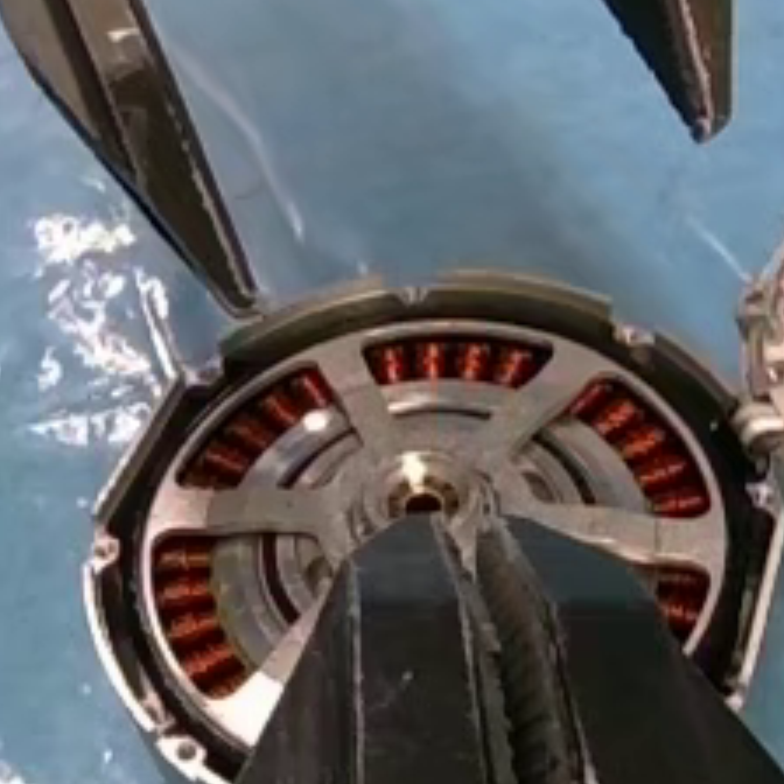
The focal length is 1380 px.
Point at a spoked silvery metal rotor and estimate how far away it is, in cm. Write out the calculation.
Position in the image: (355, 411)
Opposite edges: (90, 586), (744, 449)
Apparent span = sqrt((744 - 90)**2 + (586 - 449)**2) = 668 px
True span ~ 9.0 cm
Distance from the camera = focal length * true span / apparent span = 1380 * 9.0 / 668 = 18.6 cm
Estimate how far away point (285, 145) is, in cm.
28.0
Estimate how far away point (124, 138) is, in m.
0.16
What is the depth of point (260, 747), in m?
0.08
